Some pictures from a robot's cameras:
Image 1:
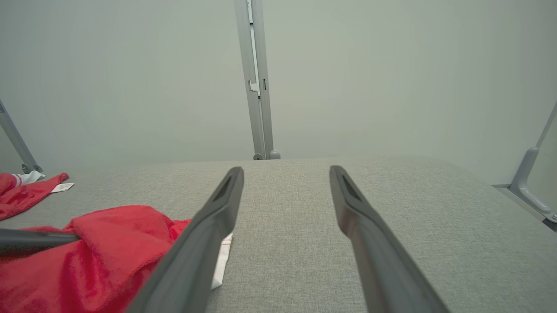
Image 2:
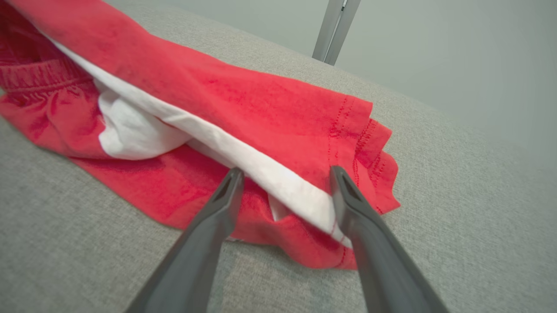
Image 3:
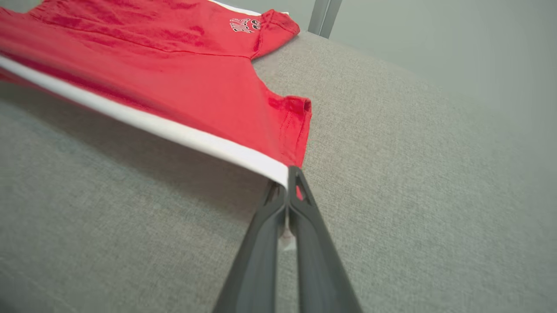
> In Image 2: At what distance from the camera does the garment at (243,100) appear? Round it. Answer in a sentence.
The z-distance from the camera to the garment at (243,100) is 13 centimetres.
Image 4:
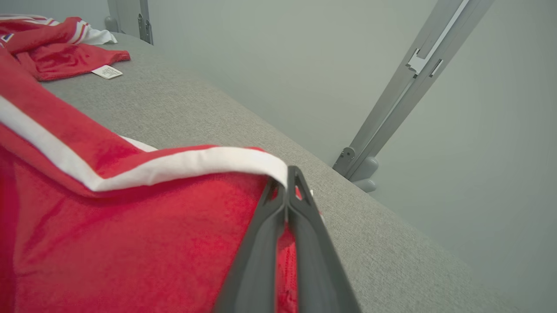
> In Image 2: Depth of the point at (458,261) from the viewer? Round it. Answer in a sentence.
Seen from the camera, the point at (458,261) lies at a depth of 14 centimetres.
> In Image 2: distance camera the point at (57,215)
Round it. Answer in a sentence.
The camera is separated from the point at (57,215) by 11 centimetres.
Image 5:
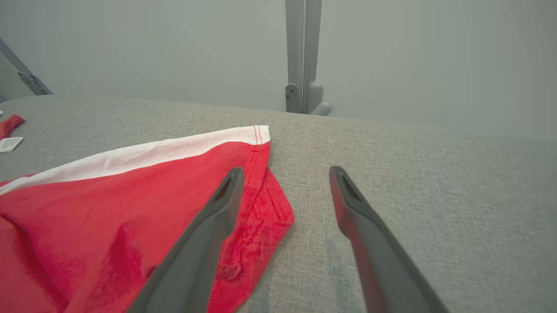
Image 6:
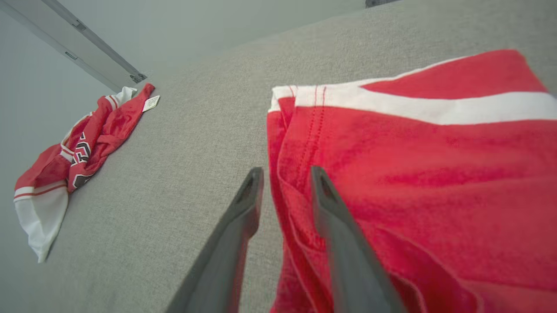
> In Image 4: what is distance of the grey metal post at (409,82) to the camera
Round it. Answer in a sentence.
From where the picture was taken, the grey metal post at (409,82) is about 42 centimetres away.
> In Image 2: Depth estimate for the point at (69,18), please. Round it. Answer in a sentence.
The point at (69,18) is at a depth of 11 centimetres.
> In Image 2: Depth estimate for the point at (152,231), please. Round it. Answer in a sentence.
The camera sees the point at (152,231) at a depth of 11 centimetres.
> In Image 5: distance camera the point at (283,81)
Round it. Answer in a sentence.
Looking through the camera, the point at (283,81) is about 54 centimetres away.
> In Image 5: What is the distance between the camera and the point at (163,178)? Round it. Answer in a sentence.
The estimated depth of the point at (163,178) from the camera is 21 centimetres.
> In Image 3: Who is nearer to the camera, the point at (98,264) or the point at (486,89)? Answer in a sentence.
When the point at (98,264) and the point at (486,89) are compared by distance to the camera, the closer is the point at (98,264).
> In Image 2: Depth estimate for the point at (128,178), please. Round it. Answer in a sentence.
Along the camera's viewing axis, the point at (128,178) is 12 centimetres out.
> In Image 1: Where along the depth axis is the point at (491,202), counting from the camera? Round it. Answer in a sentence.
The camera is separated from the point at (491,202) by 31 centimetres.
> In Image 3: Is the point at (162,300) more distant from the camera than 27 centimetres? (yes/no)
no
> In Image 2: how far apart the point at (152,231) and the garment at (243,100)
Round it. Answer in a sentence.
The straight-line distance between the point at (152,231) and the garment at (243,100) is 9 centimetres.
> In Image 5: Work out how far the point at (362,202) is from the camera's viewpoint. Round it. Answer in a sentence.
The point at (362,202) appears at a camera distance of 8 centimetres.
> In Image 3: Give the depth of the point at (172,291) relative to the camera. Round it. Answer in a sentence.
The point at (172,291) has a depth from the camera of 11 centimetres.
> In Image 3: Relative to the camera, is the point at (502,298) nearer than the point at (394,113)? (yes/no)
yes
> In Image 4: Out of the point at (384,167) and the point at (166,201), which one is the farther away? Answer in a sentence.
Between the point at (384,167) and the point at (166,201), the one lying at greater depth is the point at (384,167).
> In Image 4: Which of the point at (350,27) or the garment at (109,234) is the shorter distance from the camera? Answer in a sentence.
Comparing the point at (350,27) with the garment at (109,234), the nearer to the camera is the garment at (109,234).
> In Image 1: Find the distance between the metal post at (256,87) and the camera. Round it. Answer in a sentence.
Along the camera's viewing axis, the metal post at (256,87) is 67 centimetres out.
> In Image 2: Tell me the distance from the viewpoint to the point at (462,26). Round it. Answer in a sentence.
The z-distance from the camera to the point at (462,26) is 44 centimetres.
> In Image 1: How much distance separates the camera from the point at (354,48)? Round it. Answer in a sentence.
From where the picture was taken, the point at (354,48) is about 60 centimetres away.
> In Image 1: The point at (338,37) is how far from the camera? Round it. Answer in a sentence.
The point at (338,37) appears at a camera distance of 59 centimetres.
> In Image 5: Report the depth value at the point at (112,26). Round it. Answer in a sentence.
In camera coordinates, the point at (112,26) has a depth of 51 centimetres.
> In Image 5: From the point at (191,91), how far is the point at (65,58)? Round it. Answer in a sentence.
The vector from the point at (191,91) to the point at (65,58) has a length of 41 centimetres.
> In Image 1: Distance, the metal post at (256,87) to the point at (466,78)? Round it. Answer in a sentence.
The point at (466,78) lies at a distance from the metal post at (256,87) of about 62 centimetres.
